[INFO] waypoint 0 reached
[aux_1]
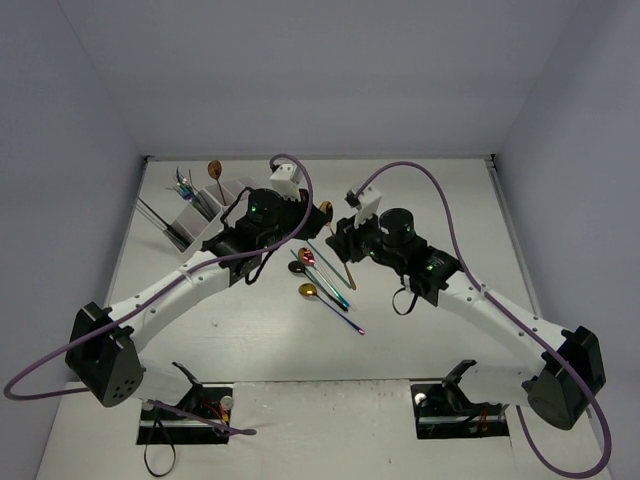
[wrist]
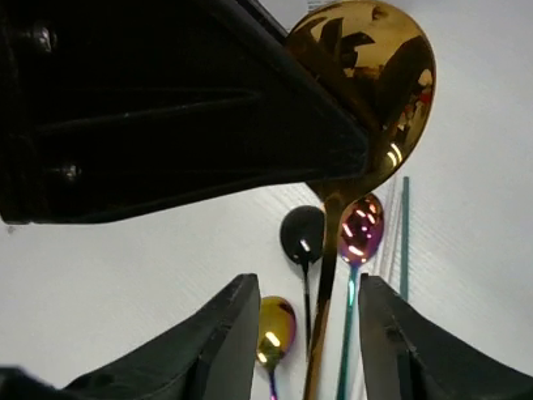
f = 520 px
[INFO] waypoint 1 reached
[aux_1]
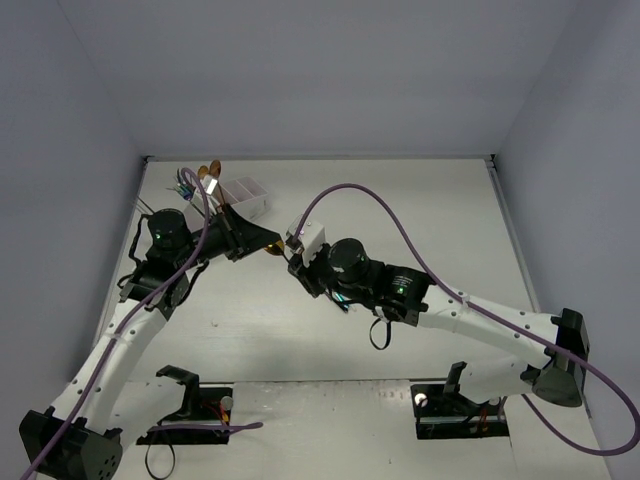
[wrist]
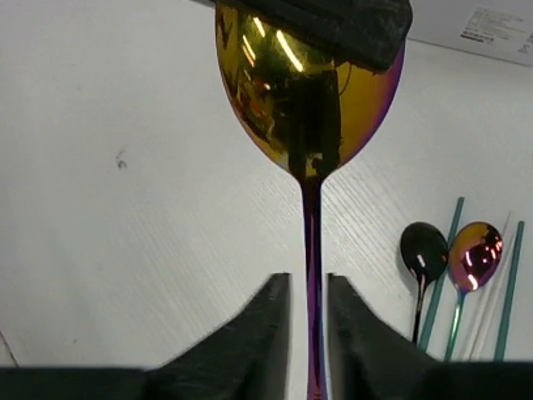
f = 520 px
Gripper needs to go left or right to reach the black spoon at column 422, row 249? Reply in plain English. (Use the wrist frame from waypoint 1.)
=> Going by the photo, right.
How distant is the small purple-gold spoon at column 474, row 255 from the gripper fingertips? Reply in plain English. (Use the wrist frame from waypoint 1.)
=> 0.273 m away.
